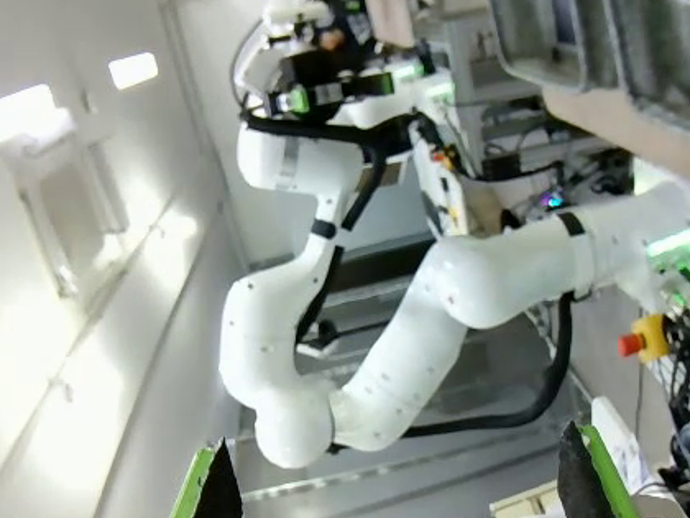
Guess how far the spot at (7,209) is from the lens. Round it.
From the lens, the spot at (7,209) is about 223 cm away.
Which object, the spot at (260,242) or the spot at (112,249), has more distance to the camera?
Checking the spot at (260,242) against the spot at (112,249), the farther from the camera turns out to be the spot at (260,242).
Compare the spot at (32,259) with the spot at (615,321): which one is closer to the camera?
Of the spot at (32,259) and the spot at (615,321), nearest the camera position is the spot at (32,259).
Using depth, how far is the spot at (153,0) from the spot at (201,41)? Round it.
Between the spot at (153,0) and the spot at (201,41), the distance is 63 cm.
